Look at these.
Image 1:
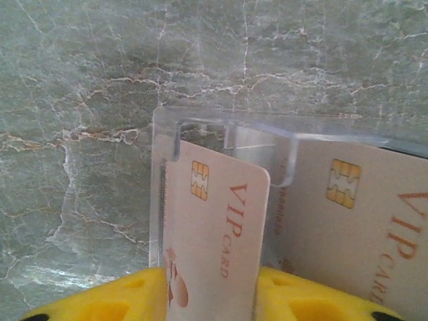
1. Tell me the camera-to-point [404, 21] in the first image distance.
12.6cm
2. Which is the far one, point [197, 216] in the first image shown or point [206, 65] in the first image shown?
point [206, 65] in the first image shown
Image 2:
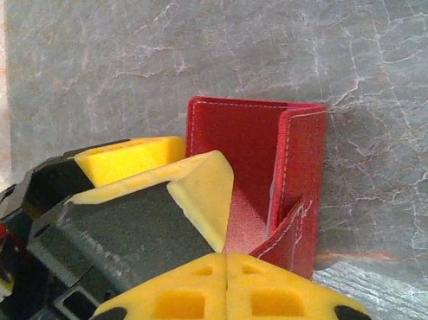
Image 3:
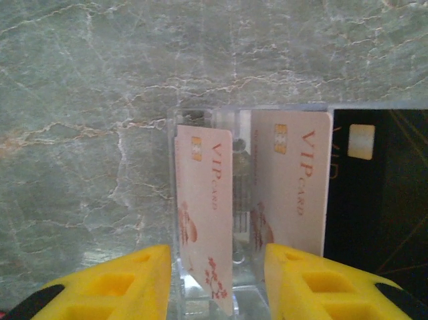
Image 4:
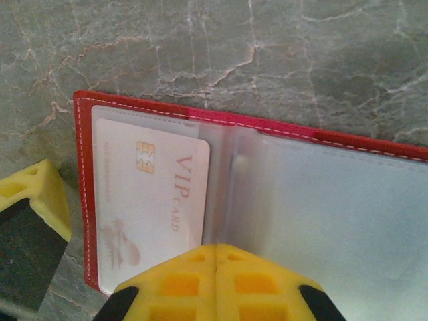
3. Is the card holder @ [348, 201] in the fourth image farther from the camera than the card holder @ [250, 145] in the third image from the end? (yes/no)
no
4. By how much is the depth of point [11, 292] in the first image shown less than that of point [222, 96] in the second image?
12.5cm
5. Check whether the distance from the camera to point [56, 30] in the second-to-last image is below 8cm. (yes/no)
no
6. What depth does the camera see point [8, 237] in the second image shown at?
13.4cm
